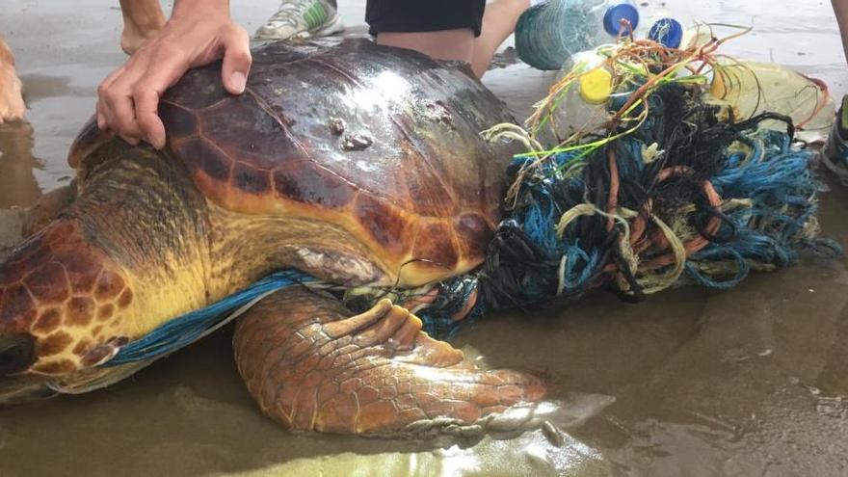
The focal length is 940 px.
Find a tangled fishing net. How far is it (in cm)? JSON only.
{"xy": [647, 192], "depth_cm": 103.6}
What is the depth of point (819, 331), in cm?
100.6
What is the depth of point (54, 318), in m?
0.877
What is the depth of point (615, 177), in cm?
104.3
